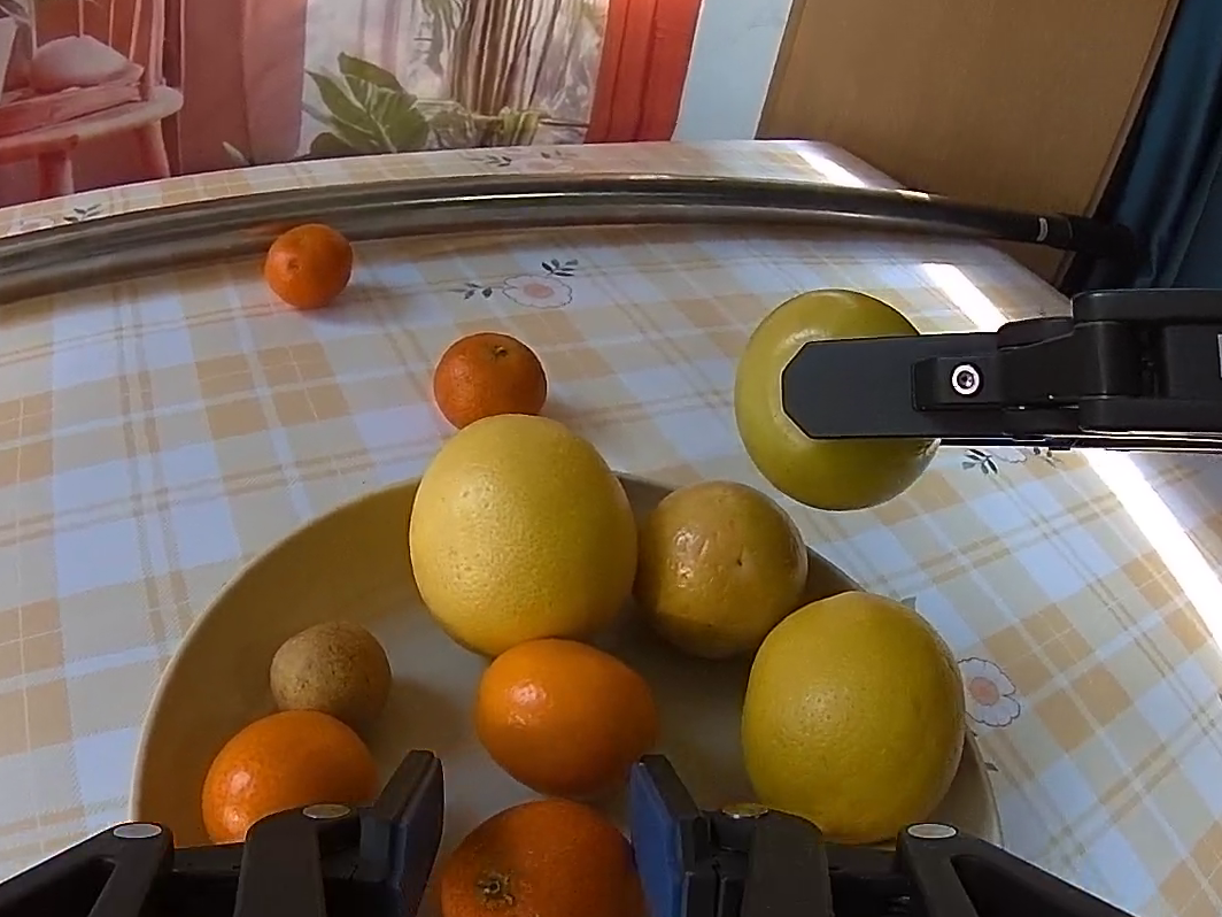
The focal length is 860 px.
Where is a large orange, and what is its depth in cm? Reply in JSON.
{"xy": [562, 717], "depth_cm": 17.1}
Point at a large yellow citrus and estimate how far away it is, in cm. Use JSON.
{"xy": [524, 531], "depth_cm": 18.7}
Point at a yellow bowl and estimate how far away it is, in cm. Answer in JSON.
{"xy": [339, 567], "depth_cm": 21.4}
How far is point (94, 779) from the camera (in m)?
0.184
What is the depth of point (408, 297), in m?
0.349
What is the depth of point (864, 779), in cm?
16.6
